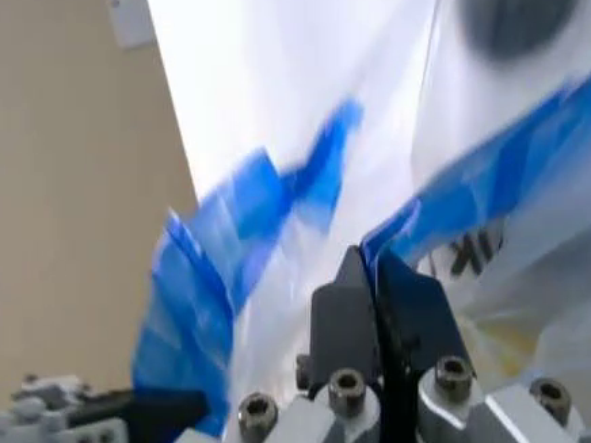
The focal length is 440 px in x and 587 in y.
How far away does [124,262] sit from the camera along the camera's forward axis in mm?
2107

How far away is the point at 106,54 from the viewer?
6.990 feet

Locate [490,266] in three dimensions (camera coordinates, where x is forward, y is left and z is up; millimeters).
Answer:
(221, -101, -17)

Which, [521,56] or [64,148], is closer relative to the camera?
[521,56]

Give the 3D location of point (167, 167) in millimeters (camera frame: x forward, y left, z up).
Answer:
(2196, 623, 195)

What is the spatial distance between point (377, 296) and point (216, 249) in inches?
3.53

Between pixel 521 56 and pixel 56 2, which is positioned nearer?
pixel 521 56

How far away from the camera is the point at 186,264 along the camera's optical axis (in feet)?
0.627

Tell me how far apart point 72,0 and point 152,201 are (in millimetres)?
756

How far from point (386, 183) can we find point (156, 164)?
1.964 m

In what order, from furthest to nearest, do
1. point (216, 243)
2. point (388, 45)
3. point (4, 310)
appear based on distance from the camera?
point (4, 310), point (388, 45), point (216, 243)

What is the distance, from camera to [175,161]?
220.6 cm

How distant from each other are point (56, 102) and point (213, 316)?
2174mm

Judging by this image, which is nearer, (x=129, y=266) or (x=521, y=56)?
(x=521, y=56)

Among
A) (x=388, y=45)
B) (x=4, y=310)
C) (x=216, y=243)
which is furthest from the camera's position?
(x=4, y=310)

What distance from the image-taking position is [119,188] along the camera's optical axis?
2.122 meters

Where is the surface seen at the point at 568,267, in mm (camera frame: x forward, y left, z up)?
(194, -127, -16)

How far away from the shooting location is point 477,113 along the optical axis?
0.231 meters

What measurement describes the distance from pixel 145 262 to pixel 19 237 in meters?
0.525

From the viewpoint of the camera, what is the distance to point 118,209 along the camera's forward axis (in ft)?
6.939

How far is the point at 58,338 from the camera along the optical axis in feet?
6.559

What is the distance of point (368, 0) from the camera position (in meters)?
0.354

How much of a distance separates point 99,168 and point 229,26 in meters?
1.712
